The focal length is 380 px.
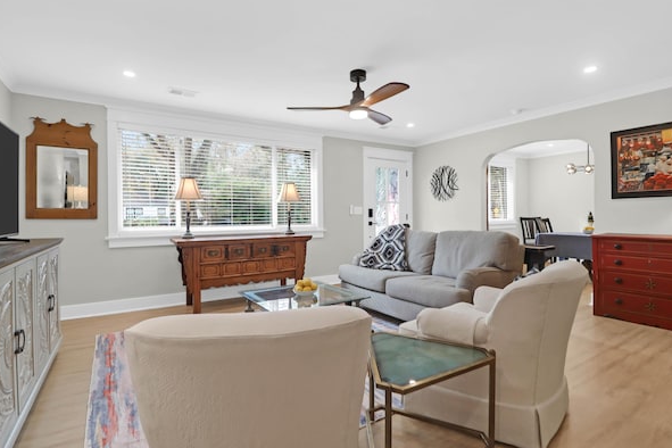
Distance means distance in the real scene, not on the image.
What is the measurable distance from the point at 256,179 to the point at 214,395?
4.41m

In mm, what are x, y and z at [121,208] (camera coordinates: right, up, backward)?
(-2417, 175, -4251)

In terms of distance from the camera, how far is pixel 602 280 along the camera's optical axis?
384 cm

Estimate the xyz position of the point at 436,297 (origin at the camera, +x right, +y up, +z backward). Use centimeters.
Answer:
(85, -62, -320)

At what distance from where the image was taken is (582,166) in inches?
280

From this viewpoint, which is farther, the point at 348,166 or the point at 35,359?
the point at 348,166

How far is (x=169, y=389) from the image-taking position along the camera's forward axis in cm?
89

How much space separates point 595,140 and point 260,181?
4097mm

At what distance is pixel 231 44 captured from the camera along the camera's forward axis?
9.44ft

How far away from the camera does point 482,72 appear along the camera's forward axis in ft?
11.3

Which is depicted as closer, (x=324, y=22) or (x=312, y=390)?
(x=312, y=390)

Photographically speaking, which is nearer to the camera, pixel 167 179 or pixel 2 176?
pixel 2 176

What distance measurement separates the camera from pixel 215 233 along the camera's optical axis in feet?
15.5

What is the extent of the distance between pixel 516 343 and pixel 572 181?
748 centimetres

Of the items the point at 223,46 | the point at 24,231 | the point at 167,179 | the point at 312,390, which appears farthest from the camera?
the point at 167,179

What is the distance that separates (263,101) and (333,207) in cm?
205

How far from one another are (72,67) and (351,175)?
3734mm

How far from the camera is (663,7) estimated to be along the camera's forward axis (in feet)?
7.79

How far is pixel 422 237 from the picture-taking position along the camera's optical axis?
425 centimetres

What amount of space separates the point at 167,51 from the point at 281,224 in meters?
2.81

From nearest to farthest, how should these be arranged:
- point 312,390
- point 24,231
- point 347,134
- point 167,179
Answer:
point 312,390 < point 24,231 < point 167,179 < point 347,134

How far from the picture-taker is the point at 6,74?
133 inches

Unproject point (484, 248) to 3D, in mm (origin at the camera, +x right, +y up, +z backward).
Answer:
(1439, -234, -3616)
